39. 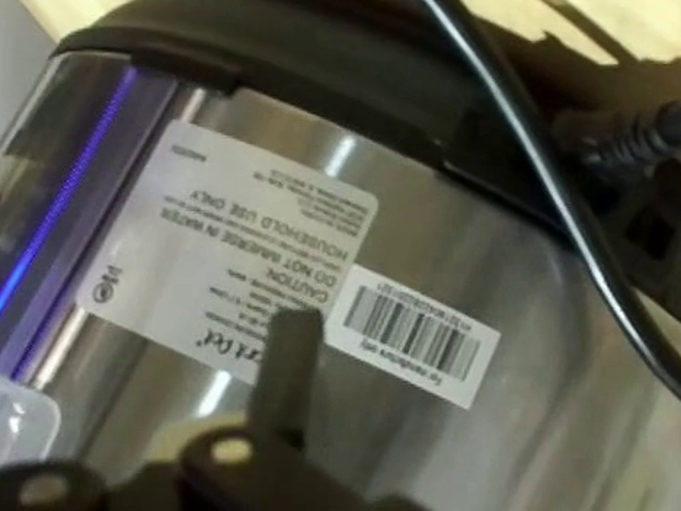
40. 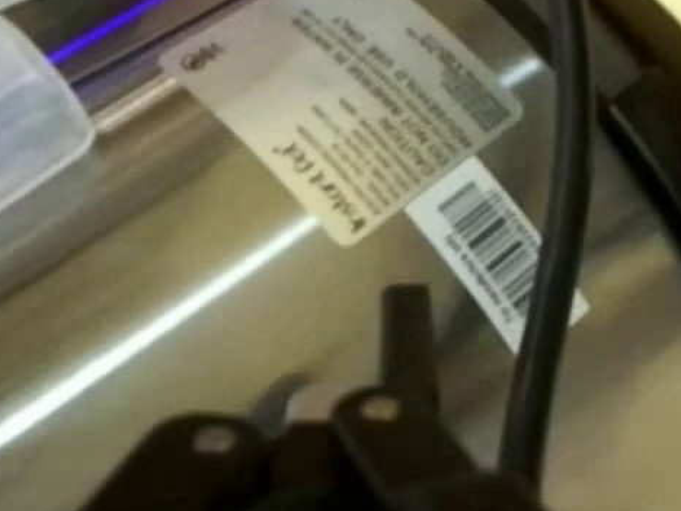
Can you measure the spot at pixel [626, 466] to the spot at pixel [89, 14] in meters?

roughly 0.154 m

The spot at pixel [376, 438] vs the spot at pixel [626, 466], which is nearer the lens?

the spot at pixel [376, 438]

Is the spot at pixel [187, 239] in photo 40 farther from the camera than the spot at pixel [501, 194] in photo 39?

no

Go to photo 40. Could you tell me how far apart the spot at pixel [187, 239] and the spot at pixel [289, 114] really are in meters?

roughly 0.034 m

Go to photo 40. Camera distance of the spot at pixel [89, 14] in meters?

roughly 0.240 m

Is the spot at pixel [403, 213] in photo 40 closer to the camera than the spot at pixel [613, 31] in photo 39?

yes

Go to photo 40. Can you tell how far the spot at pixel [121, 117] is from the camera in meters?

roughly 0.211 m

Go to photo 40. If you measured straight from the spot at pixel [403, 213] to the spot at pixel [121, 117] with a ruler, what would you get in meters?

roughly 0.058 m

